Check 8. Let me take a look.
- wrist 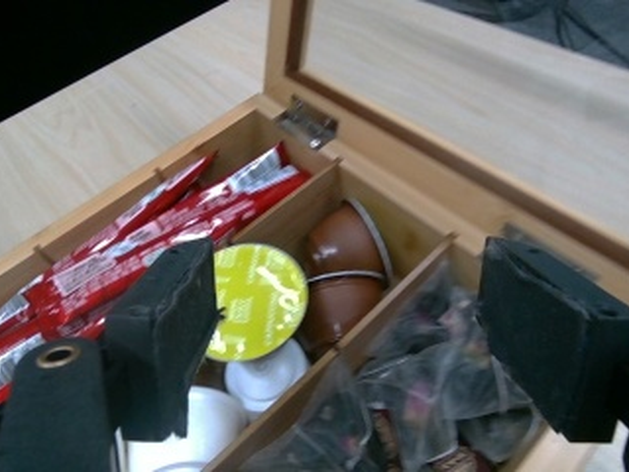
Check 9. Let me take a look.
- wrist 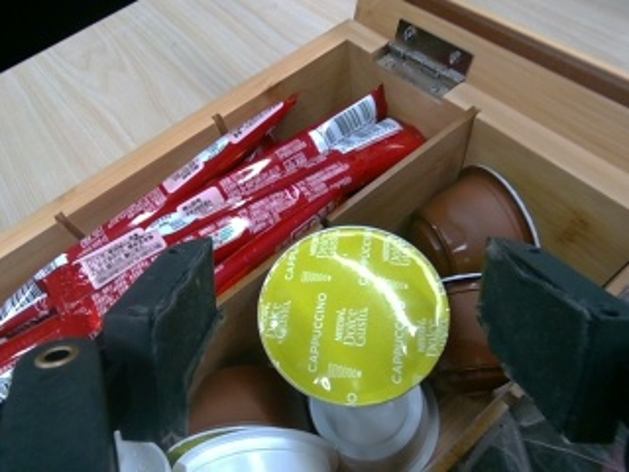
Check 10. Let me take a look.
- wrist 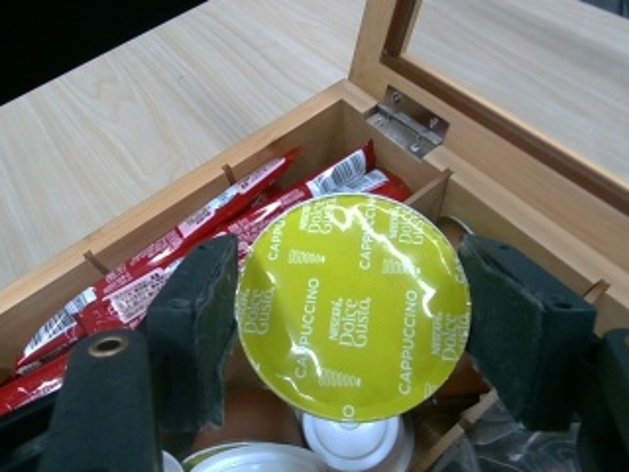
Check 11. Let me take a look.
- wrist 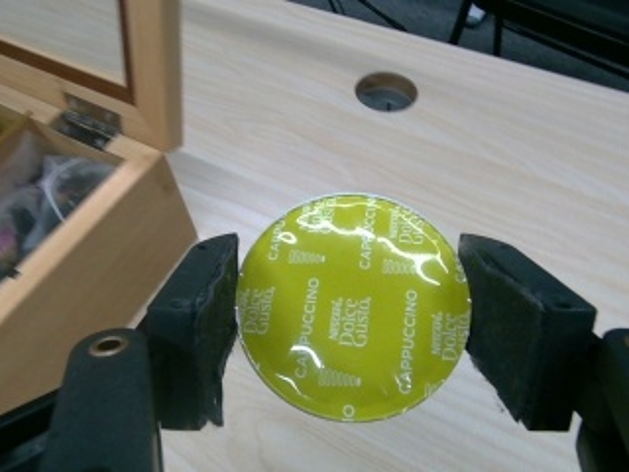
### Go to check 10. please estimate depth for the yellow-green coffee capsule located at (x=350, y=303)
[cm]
From the lens, the yellow-green coffee capsule located at (x=350, y=303) is about 8.3 centimetres away.

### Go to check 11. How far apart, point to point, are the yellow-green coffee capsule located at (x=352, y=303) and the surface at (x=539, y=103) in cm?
Straight-line distance, the yellow-green coffee capsule located at (x=352, y=303) to the surface at (x=539, y=103): 32.3 centimetres.

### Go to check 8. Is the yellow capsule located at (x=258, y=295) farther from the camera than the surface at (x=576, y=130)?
No

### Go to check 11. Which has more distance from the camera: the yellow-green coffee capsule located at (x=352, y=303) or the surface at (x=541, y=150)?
Of the surface at (x=541, y=150) and the yellow-green coffee capsule located at (x=352, y=303), the more distant from the viewpoint is the surface at (x=541, y=150).

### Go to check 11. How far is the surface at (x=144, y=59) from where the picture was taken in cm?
From where the picture was taken, the surface at (x=144, y=59) is about 18.3 centimetres away.

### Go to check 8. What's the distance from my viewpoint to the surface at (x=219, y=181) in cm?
The range from the camera to the surface at (x=219, y=181) is 22.8 centimetres.

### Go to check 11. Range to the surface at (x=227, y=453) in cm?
The surface at (x=227, y=453) lies at roughly 19.8 centimetres from the camera.

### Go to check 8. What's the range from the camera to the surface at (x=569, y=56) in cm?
The surface at (x=569, y=56) is at a depth of 36.5 centimetres.

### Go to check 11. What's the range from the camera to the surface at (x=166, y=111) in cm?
The surface at (x=166, y=111) sits 19.3 centimetres from the camera.

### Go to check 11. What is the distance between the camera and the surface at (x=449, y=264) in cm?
The depth of the surface at (x=449, y=264) is 8.5 centimetres.

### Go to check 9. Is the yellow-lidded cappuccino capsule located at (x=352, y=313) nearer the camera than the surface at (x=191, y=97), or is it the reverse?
In the depth comparison of the yellow-lidded cappuccino capsule located at (x=352, y=313) and the surface at (x=191, y=97), the closer one is the yellow-lidded cappuccino capsule located at (x=352, y=313).

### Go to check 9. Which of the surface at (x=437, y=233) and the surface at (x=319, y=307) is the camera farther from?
Between the surface at (x=437, y=233) and the surface at (x=319, y=307), the one lying at greater depth is the surface at (x=437, y=233).

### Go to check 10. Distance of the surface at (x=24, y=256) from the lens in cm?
The depth of the surface at (x=24, y=256) is 27.4 centimetres.

